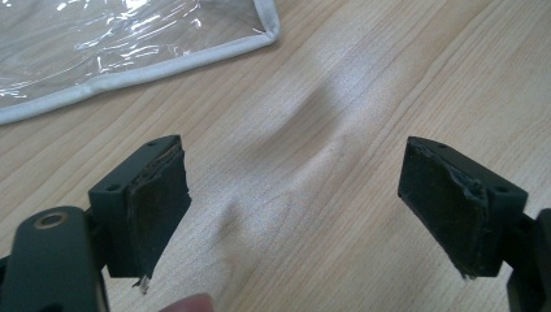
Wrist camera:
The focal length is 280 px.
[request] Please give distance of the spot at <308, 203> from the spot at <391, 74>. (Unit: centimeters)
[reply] 8.6 cm
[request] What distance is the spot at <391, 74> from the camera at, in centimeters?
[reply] 15.5 cm
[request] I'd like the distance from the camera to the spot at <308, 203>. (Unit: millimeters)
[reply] 133 mm
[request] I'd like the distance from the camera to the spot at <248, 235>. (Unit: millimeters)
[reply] 129 mm
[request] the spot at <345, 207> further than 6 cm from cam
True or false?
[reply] true
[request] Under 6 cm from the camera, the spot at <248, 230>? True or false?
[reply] false
